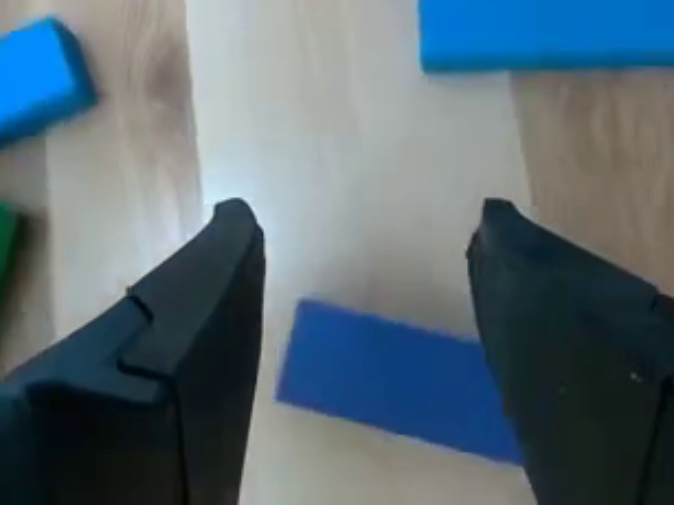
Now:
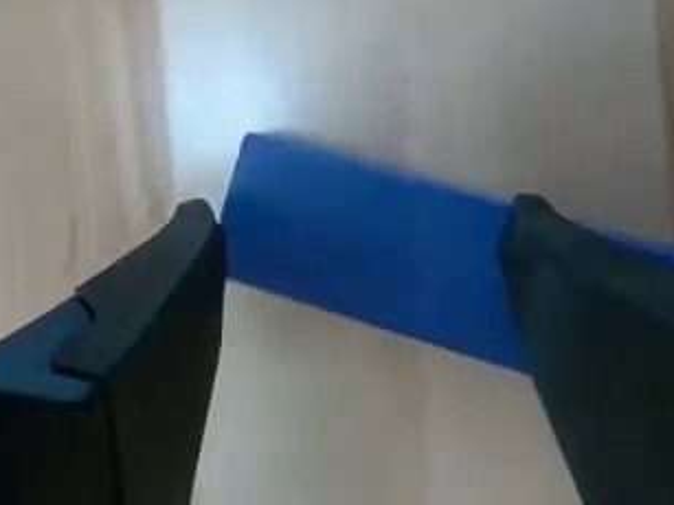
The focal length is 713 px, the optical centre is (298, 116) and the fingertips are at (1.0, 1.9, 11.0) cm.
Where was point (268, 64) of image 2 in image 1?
[280, 224]
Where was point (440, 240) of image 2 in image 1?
[413, 357]
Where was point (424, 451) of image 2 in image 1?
out of view
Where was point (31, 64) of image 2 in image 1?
[107, 226]
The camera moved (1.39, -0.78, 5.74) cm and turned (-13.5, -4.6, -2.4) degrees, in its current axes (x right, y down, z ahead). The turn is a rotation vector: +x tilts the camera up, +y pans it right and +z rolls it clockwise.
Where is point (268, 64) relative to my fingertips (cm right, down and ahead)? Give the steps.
In image 1: (280, 224)
Lens distortion: small
Corrected for the turn = (280, 224) rotated by (13.5, 4.6, 2.4) degrees = (336, 55)
Shift in x = 336 - 268 = 68 px
Pixels from centre = 336 - 298 = 38 px
Depth = (focal length · move right - pixels from centre · move ahead) / shift = (713 · 1.39 - 38 · 5.74) / 68 = (991.07 - 218.12) / 68 = 772.95 / 68 = 11.4 cm
Right of the camera = (x - centre x) · depth / focal length = (268 - 298) · 11.4 / 713 = -0.5 cm
Down from the camera = (y - centre y) · depth / focal length = (64 - 116) · 11.4 / 713 = -0.8 cm
From the fingertips = (right, down, depth) - fingertips = (-0.5, -0.8, 11.4) - (1.0, 1.9, 11.0) = (-1.5, -2.7, 0.4) cm
Would closing now pinch that exact spot? no
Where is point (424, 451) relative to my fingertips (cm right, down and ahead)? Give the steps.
In image 1: out of view, so can't triangulate
Estimated depth ≈ 12.2 cm
Right of the camera = (x - centre x) · depth / focal length = (424 - 298) · 12.2 / 713 = 2.2 cm
Down from the camera = (y - centre y) · depth / focal length = (451 - 116) · 12.2 / 713 = 5.7 cm
From the fingertips = (right, down, depth) - fingertips = (2.2, 5.7, 12.2) - (1.0, 1.9, 11.0) = (1.2, 3.8, 1.2) cm
Would closing now pinch that exact spot? no
